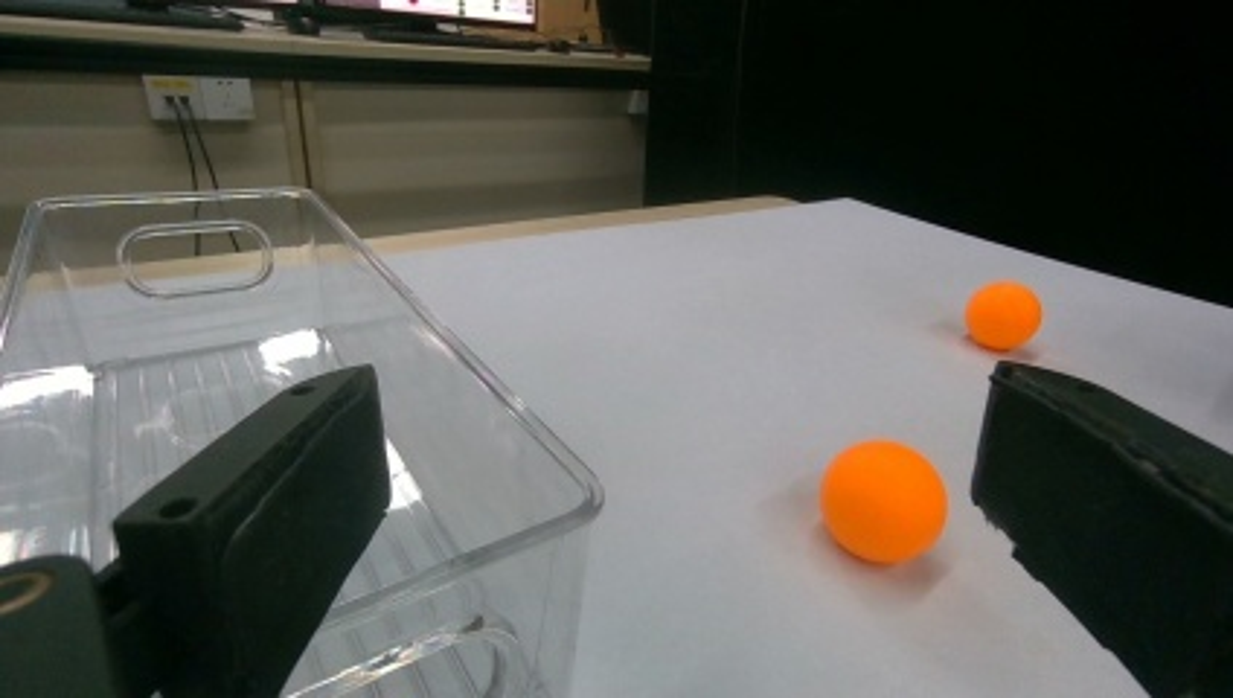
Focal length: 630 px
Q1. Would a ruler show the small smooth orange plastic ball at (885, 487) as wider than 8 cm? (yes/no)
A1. No

